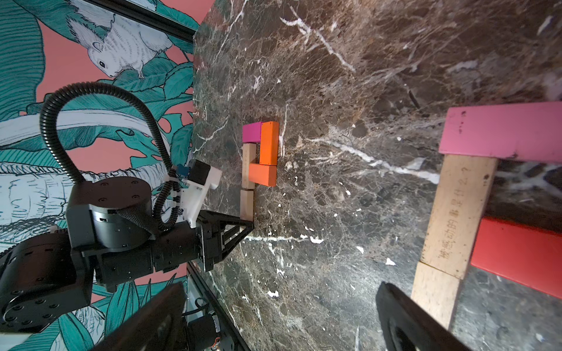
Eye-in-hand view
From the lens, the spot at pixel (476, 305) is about 134 mm away.
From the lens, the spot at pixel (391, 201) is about 176 mm away.
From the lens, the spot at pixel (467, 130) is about 126 mm away.
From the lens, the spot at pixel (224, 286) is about 471 mm away.
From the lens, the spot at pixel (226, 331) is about 433 mm away.
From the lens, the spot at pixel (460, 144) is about 129 mm away.
